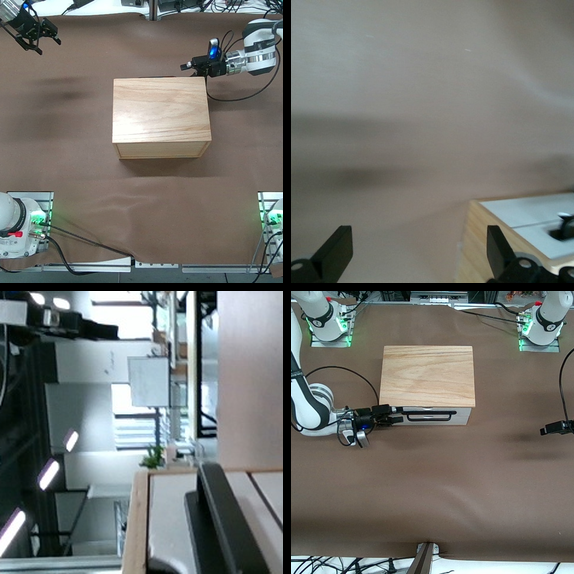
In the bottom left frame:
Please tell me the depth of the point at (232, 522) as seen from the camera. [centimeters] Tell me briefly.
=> Looking through the camera, the point at (232, 522) is about 19.8 centimeters away.
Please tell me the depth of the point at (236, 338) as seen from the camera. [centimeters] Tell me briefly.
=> Looking through the camera, the point at (236, 338) is about 108.5 centimeters away.
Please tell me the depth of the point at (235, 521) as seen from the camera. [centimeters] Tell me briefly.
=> Looking through the camera, the point at (235, 521) is about 19.8 centimeters away.
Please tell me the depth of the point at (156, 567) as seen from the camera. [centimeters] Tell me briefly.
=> Looking through the camera, the point at (156, 567) is about 23.4 centimeters away.
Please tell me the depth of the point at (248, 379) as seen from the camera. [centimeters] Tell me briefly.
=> Looking through the camera, the point at (248, 379) is about 95.6 centimeters away.
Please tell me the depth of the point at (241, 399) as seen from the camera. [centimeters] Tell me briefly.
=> Looking through the camera, the point at (241, 399) is about 104.4 centimeters away.
